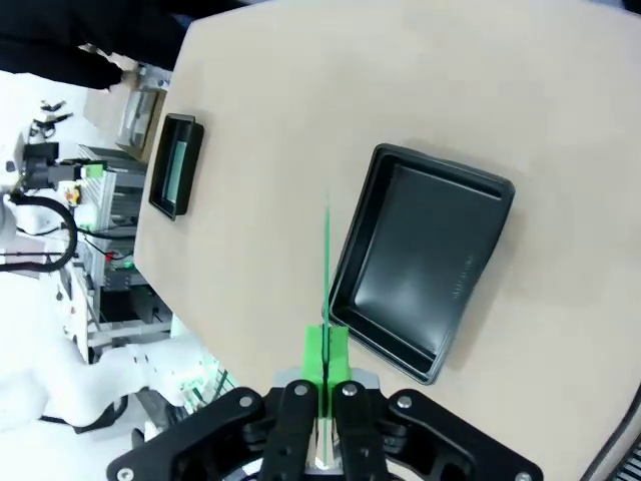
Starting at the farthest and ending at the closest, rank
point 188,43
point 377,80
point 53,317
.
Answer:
1. point 53,317
2. point 188,43
3. point 377,80

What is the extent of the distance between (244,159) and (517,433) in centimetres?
49.0

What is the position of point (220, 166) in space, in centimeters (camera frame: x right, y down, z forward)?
(-16.0, -13.4, 55.5)

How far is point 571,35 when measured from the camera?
0.747 ft

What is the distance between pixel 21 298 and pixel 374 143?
319.0cm

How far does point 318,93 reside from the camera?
0.423 metres

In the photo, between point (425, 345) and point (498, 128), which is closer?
point (498, 128)

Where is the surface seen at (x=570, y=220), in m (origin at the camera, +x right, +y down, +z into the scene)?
(0.208, -0.024, 0.246)

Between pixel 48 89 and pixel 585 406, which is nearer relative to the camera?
pixel 585 406

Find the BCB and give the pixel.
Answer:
(327, 263)

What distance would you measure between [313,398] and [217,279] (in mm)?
485

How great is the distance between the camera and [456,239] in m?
0.311

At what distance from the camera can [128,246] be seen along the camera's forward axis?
70.82 inches

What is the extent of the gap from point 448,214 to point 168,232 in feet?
1.818

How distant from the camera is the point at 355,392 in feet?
0.338

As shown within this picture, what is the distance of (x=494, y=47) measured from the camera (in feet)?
0.919

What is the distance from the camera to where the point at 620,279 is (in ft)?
0.706

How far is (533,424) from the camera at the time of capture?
25.5 centimetres
